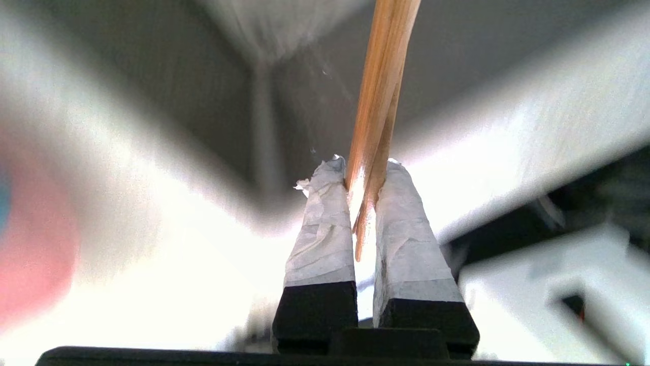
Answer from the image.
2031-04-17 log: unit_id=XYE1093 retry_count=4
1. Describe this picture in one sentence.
A gripper with two fingers wrapped in whitish tape holds a slender brown wooden item, with a blurry grey and white background behind it.
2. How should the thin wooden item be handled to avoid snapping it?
Grip it gently, without bending it.
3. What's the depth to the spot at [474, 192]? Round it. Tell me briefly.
25 cm or so.
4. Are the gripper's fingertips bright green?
No, they aren't.
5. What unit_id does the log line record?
XYE1093
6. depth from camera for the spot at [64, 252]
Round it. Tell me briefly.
20 cm or so.
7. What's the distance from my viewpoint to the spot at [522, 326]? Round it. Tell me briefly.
Depth: 33 cm.
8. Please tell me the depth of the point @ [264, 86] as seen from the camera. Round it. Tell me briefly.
Close to 33 cm.
